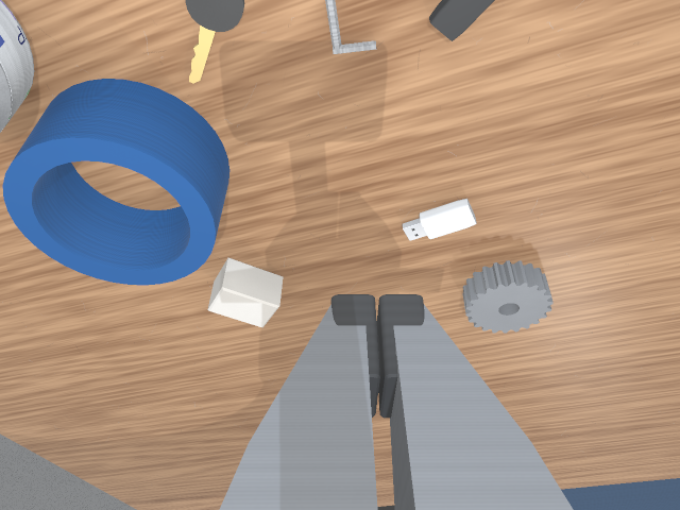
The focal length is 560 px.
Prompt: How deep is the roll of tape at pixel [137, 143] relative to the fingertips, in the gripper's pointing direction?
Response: about 12.8 cm

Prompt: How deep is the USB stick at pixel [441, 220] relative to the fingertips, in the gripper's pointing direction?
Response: about 16.0 cm

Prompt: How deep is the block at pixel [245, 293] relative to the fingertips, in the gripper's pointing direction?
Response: about 14.8 cm

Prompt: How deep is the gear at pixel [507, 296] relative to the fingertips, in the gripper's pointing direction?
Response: about 15.0 cm

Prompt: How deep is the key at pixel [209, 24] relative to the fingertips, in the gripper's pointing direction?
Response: about 16.8 cm

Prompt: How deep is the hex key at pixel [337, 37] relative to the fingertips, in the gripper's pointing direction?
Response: about 16.6 cm

